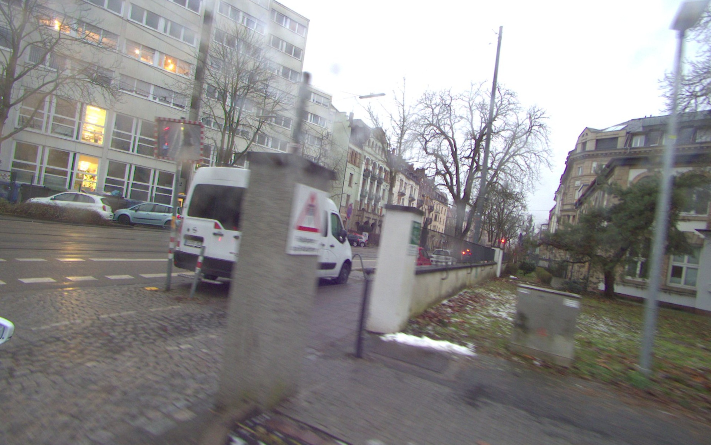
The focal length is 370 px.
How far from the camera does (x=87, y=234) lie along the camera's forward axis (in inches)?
554

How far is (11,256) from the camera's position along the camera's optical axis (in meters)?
7.94

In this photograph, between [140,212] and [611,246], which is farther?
[140,212]

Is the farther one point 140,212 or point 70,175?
point 70,175

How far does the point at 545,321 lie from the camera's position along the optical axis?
512 cm

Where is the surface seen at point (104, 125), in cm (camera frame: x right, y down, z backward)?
(-1995, -816, -2888)

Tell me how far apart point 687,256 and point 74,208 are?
32.0 meters

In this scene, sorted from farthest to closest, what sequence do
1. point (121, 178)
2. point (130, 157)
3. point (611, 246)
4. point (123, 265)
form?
point (121, 178), point (130, 157), point (611, 246), point (123, 265)

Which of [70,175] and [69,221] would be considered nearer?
[69,221]

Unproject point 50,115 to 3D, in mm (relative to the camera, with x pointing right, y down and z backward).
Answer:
(-22571, -8273, -26872)

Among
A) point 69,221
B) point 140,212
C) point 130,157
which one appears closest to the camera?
point 69,221

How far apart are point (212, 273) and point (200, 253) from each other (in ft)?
2.30

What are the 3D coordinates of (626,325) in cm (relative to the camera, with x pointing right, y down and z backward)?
(714, 236, -969)

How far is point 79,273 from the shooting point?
7360 millimetres

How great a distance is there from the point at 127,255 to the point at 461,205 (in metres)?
27.7

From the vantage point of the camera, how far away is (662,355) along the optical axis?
20.7ft

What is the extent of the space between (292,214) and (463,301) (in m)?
7.14

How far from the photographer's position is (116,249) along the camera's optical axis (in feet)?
36.9

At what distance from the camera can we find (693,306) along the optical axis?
56.1 ft

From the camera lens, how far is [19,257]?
7917 millimetres

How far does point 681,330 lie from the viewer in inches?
401

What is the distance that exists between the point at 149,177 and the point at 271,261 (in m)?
37.7

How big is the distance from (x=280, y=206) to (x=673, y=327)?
41.9 feet
